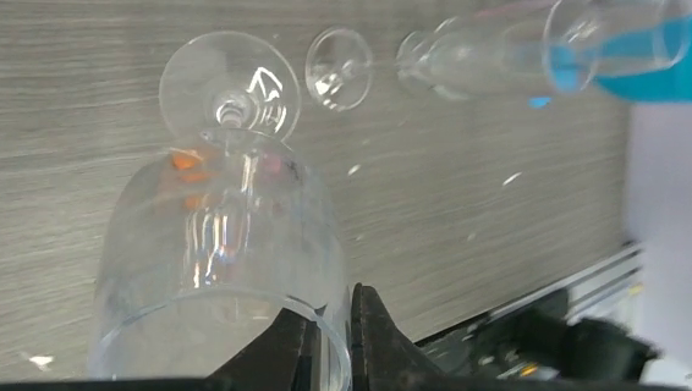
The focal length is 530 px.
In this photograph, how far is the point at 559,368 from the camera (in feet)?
1.948

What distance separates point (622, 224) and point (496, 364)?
0.342 metres

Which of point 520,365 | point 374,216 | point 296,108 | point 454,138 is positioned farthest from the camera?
point 520,365

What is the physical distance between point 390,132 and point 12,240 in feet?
1.033

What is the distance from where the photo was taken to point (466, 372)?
596mm

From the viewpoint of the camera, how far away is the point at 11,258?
0.320m

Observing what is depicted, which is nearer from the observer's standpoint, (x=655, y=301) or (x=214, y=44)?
(x=214, y=44)

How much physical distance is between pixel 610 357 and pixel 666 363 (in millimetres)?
373

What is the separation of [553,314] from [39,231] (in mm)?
609

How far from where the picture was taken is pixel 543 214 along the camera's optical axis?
668 millimetres

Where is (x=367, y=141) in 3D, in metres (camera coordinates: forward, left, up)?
(0.481, -0.019, 0.049)

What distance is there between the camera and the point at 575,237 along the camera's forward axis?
72.3 centimetres

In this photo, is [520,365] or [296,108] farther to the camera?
[520,365]

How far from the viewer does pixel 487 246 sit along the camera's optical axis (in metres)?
0.606

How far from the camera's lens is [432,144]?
0.531 meters

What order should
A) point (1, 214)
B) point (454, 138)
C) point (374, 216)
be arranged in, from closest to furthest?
point (1, 214), point (374, 216), point (454, 138)

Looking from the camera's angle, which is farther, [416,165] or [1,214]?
[416,165]

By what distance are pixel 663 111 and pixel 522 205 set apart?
1.002 feet

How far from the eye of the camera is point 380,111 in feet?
1.594

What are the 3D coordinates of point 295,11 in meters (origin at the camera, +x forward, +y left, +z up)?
(0.420, 0.040, 0.143)

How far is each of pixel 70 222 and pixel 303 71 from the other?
0.684 feet

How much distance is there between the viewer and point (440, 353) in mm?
574

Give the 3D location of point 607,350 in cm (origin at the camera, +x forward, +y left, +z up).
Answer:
(55.1, -27.7, -16.4)
